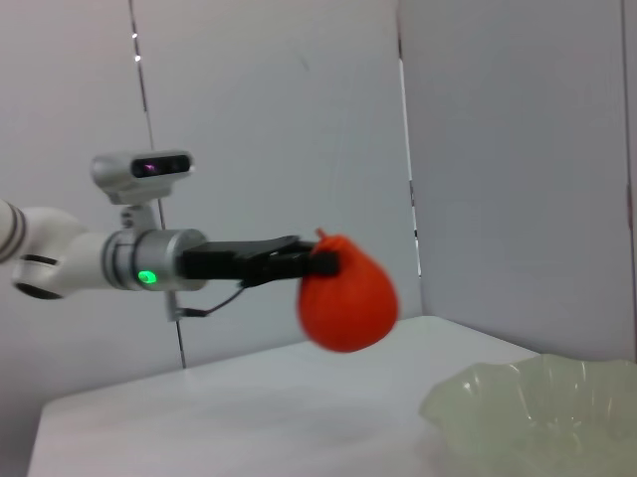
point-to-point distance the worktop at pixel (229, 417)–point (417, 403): 21.2 cm
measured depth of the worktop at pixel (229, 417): 68.6 cm
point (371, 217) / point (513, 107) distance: 29.4 cm
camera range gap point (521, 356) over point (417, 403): 11.6 cm
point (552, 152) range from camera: 71.7 cm
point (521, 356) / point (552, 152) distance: 26.1 cm
